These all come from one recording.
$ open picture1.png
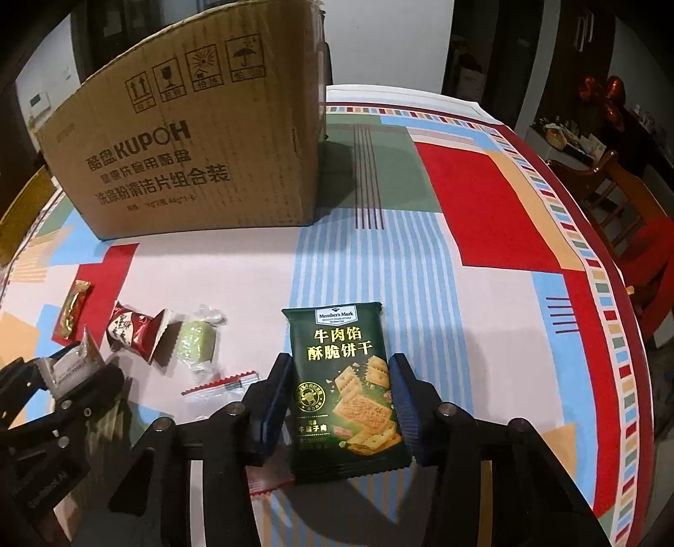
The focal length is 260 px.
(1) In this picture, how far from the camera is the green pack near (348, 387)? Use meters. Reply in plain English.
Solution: The depth of the green pack near (348, 387) is 0.110 m.
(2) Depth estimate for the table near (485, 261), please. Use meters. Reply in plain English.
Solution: The picture puts the table near (485, 261) at a depth of 0.161 m.
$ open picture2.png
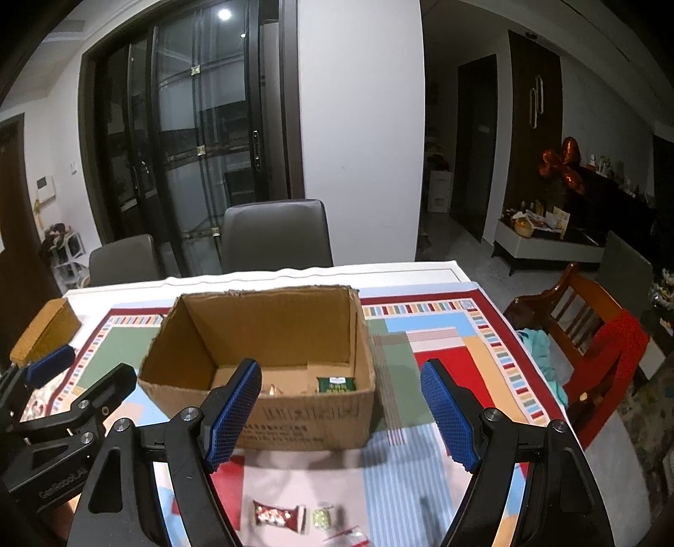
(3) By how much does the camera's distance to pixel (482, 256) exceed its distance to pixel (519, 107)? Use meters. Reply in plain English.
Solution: The extra depth of pixel (482, 256) over pixel (519, 107) is 0.841 m.
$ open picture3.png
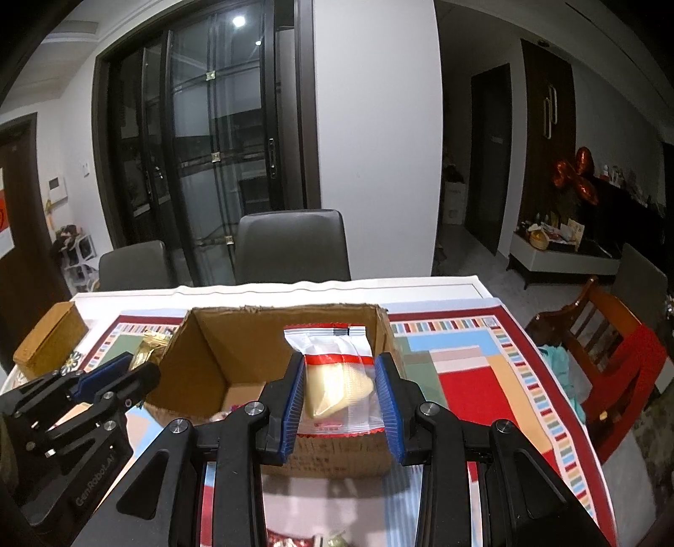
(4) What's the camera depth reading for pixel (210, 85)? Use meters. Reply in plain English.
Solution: The estimated depth of pixel (210, 85) from the camera is 0.949 m.
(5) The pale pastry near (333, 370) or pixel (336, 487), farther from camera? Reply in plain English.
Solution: Of the pale pastry near (333, 370) and pixel (336, 487), the more remote from the camera is pixel (336, 487).
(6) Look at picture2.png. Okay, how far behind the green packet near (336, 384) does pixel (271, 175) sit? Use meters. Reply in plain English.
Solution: From the viewpoint, pixel (271, 175) is farther than the green packet near (336, 384) by approximately 0.930 m.
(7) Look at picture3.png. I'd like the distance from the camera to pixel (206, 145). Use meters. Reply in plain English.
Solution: The z-distance from the camera to pixel (206, 145) is 1.140 m.
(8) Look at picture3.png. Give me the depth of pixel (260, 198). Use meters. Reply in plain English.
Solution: The depth of pixel (260, 198) is 1.324 m.
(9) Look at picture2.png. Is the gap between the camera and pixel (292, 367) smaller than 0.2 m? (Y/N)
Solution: N.
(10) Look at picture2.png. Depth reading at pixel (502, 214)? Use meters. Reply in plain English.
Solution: The z-distance from the camera to pixel (502, 214) is 2.008 m.
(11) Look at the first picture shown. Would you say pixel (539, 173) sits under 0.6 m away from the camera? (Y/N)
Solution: Y.
